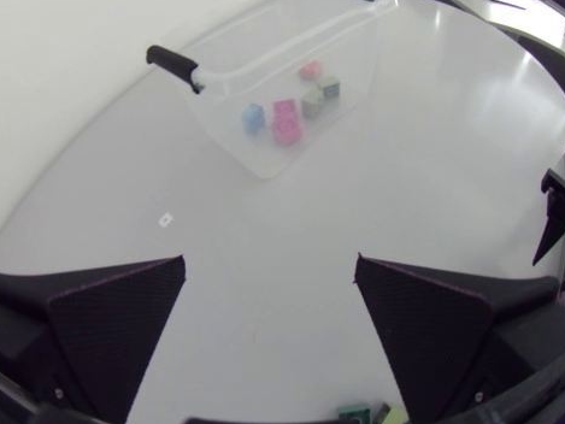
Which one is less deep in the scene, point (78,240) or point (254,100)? point (254,100)
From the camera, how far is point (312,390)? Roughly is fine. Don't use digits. twenty-three centimetres
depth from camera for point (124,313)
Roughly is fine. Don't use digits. six centimetres
